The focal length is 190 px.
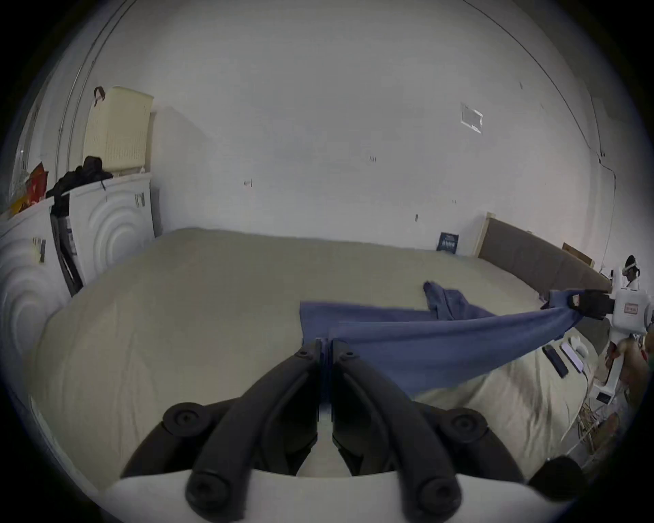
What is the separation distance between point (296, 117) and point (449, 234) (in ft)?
3.851

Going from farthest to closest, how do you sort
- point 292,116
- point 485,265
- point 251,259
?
point 485,265, point 292,116, point 251,259

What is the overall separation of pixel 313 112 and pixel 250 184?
0.504 meters

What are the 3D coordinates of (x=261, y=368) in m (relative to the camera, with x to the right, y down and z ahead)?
(-0.112, 0.182, 0.285)

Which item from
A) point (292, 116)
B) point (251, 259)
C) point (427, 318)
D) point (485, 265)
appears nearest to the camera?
point (427, 318)

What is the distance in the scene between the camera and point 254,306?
1.426 feet

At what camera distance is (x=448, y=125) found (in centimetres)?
83.3

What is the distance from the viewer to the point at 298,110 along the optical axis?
0.777 meters

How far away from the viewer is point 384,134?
2.822ft

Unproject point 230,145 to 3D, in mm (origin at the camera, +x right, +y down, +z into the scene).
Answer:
(-509, -616, 816)

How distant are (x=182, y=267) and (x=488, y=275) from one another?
138.7 cm

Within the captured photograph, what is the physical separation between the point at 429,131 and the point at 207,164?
1.270m

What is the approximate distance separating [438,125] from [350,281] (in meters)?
1.081

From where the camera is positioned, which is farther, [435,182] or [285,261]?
[435,182]

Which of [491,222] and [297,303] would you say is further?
[491,222]

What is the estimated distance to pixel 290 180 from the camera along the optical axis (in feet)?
3.054

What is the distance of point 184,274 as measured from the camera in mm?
506

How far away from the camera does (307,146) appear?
864 millimetres

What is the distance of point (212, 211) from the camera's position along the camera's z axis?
950 millimetres

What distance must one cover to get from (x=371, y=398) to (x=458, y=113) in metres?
1.479

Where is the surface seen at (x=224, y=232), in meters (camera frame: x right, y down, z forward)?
(-0.556, -0.164, 0.944)

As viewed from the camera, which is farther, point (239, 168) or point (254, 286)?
point (239, 168)

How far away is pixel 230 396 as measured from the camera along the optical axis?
22.4 cm
